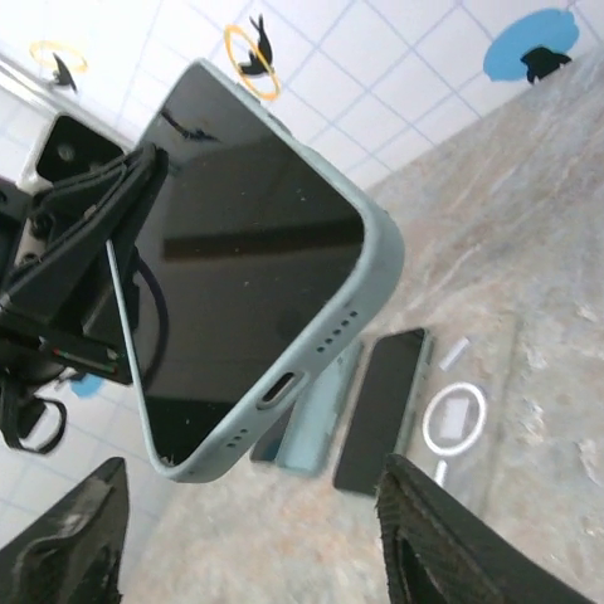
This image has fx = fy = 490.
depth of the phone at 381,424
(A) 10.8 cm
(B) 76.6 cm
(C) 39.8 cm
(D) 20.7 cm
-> C
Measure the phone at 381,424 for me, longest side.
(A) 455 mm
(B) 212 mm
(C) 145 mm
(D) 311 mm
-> C
